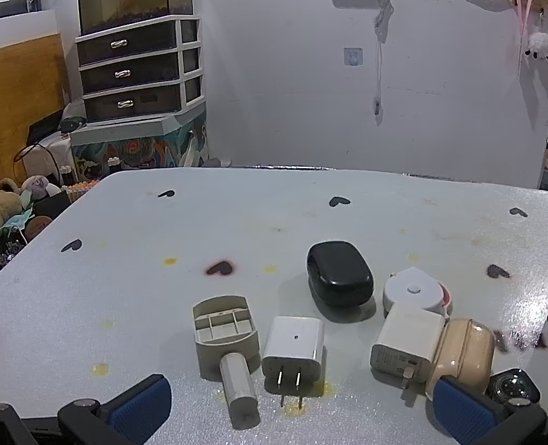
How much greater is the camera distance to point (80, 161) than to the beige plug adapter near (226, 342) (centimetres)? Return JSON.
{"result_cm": 79.0}

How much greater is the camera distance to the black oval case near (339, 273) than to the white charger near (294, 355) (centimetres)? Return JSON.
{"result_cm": 7.4}

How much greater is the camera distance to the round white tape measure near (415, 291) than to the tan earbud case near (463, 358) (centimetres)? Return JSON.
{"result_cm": 8.8}

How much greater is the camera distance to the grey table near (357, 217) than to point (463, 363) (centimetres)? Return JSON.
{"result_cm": 25.9}

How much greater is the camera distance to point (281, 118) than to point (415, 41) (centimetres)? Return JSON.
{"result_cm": 19.9}

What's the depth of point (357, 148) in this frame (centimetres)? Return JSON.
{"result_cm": 123.3}

